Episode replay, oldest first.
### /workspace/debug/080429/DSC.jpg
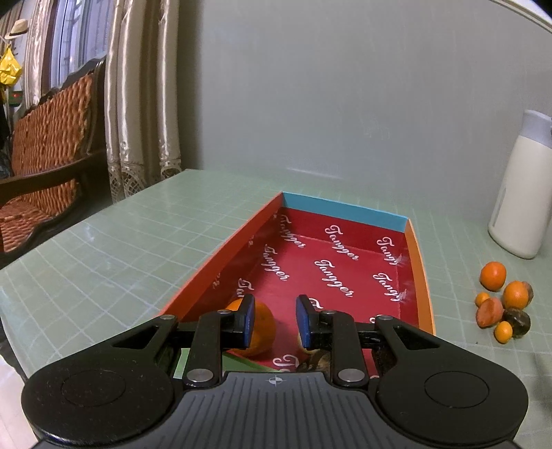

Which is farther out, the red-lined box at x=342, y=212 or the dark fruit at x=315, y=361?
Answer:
red-lined box
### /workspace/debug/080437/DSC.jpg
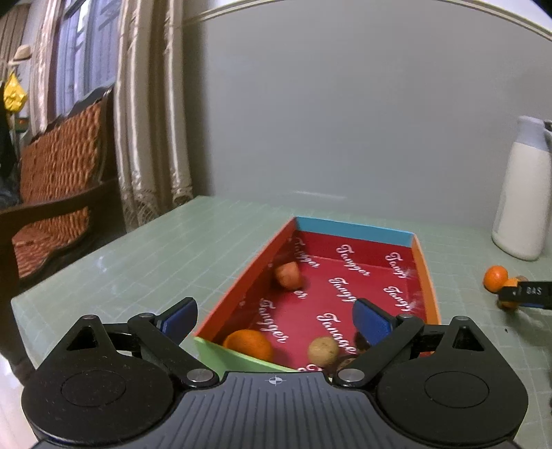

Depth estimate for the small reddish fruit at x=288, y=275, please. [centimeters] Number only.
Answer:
27.3
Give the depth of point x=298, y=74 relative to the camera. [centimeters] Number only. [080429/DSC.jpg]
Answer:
46.6
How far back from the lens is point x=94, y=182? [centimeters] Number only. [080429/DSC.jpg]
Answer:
60.1
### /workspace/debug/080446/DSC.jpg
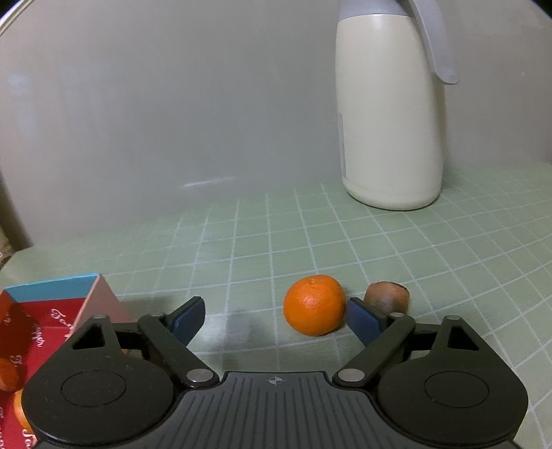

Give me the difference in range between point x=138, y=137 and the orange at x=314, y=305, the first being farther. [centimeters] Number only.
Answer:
18.2
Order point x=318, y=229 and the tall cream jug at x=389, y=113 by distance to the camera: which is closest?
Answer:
tall cream jug at x=389, y=113
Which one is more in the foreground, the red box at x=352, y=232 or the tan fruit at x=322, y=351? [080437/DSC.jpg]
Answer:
tan fruit
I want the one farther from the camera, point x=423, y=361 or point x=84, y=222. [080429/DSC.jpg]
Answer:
point x=84, y=222
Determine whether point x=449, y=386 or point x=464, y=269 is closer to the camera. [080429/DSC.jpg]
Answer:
point x=449, y=386
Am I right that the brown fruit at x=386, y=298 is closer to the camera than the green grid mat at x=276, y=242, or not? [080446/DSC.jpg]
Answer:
yes
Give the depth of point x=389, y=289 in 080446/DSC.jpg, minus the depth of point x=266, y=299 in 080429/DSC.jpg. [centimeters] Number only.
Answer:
-9.7
